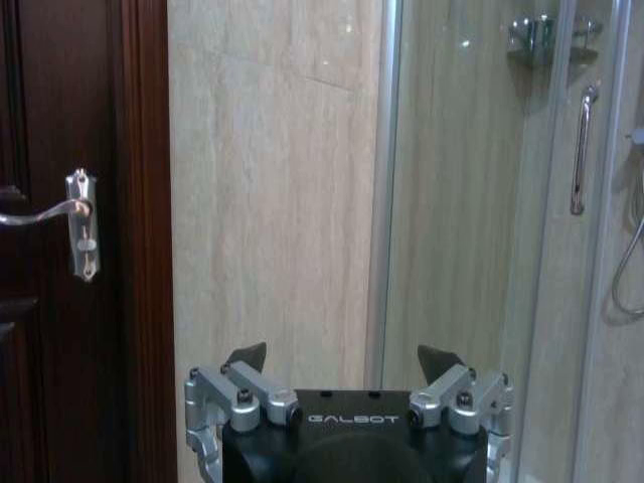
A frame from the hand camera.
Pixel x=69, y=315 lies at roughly fifty-seven centimetres from the camera.
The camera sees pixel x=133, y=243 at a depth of fifty-two centimetres.
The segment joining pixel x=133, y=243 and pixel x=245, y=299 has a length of twenty-one centimetres.
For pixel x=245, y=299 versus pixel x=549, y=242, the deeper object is pixel x=245, y=299.
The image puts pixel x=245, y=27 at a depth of sixty centimetres.
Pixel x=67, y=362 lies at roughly fifty-seven centimetres from the camera.
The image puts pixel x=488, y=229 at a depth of sixty-two centimetres.
